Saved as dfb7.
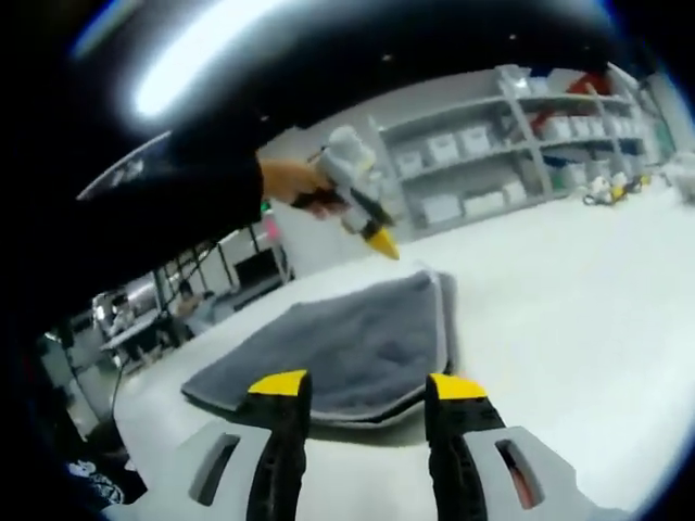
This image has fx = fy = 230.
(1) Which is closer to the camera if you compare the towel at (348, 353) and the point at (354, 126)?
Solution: towel at (348, 353)
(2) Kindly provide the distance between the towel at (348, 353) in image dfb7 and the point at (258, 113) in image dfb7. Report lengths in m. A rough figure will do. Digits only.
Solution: 3.0
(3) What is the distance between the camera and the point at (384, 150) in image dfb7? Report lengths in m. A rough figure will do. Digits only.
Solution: 2.0
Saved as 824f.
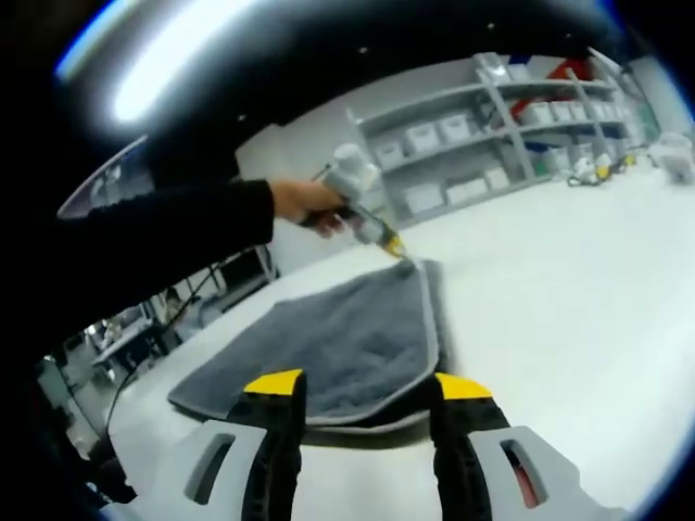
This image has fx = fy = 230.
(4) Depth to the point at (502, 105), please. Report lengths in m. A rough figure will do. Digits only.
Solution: 1.5
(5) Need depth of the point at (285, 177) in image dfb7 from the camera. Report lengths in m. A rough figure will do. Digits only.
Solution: 0.3
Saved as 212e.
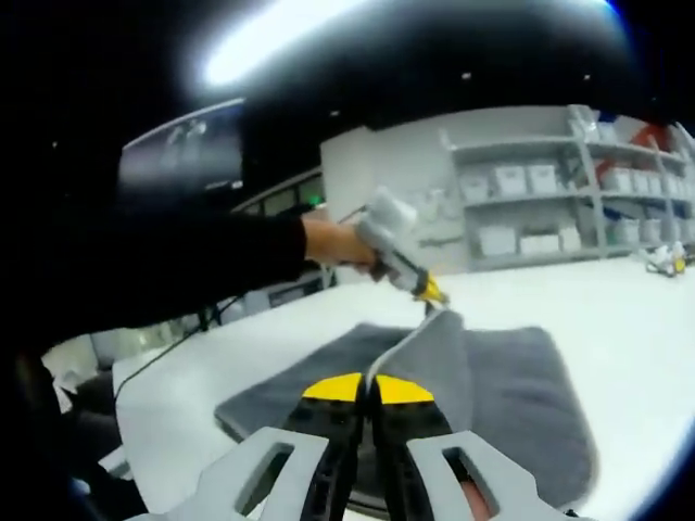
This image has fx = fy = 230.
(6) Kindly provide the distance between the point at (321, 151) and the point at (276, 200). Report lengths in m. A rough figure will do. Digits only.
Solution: 1.8
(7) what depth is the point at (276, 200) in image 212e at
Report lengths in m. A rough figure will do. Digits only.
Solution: 4.3
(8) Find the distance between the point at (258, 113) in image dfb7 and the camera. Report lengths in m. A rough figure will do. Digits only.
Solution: 2.1
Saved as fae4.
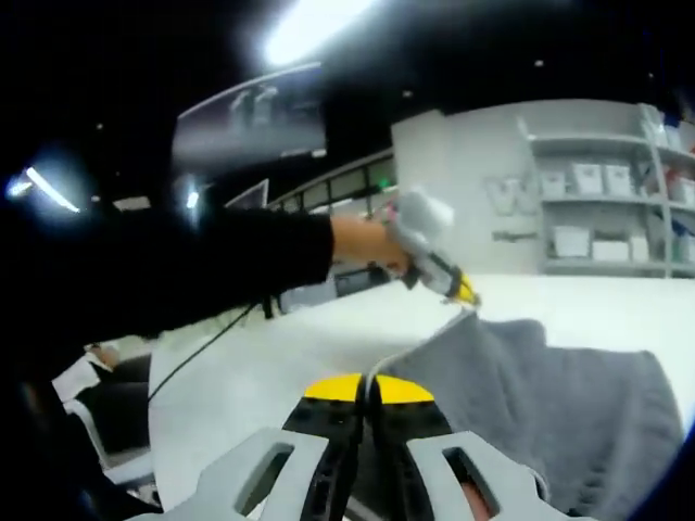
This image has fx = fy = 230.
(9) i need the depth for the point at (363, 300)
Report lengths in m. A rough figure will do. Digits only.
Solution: 0.7
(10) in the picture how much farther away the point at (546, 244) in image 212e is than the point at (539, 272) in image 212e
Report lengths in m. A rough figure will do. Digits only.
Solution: 1.1
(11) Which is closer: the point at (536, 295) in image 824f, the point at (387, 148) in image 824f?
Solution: point at (536, 295) in image 824f
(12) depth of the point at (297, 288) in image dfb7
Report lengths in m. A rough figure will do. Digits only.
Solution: 1.0
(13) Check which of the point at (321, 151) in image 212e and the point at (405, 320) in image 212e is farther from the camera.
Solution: point at (321, 151) in image 212e
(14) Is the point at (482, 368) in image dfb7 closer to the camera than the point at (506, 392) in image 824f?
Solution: No
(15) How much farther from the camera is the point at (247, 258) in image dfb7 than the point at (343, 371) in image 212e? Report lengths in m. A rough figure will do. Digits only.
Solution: 3.5
